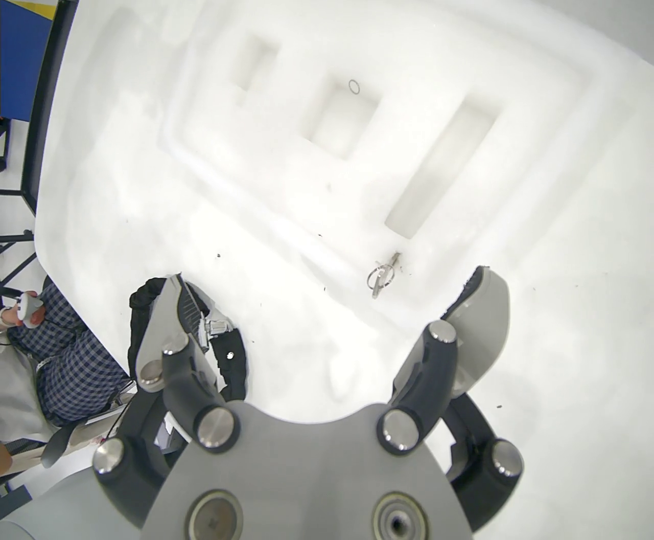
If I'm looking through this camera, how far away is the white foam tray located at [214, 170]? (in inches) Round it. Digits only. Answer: 10
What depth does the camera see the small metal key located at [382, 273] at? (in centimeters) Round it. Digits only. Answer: 18
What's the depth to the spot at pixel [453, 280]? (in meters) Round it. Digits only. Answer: 0.17
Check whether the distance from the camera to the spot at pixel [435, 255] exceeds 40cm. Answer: no
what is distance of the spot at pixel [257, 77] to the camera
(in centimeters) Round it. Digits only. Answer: 21
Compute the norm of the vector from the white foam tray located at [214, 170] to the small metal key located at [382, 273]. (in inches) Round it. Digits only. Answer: 8
